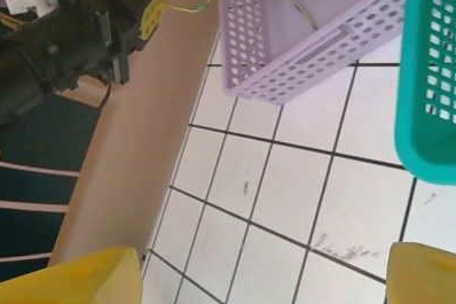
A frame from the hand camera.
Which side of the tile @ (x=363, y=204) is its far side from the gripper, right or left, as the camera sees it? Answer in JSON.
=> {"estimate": "right"}
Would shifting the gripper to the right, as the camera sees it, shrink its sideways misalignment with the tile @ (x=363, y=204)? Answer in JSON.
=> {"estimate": "yes"}
